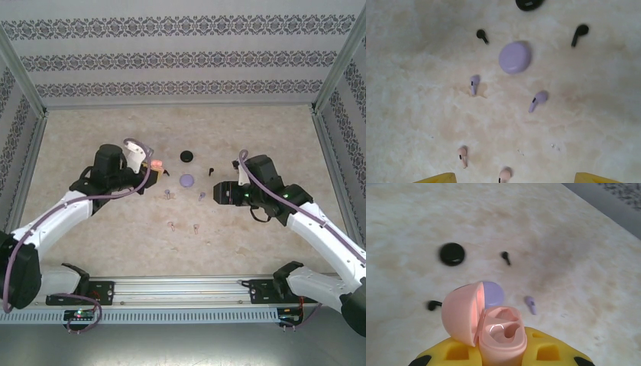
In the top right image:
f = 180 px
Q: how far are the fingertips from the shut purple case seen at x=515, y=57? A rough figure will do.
21 cm
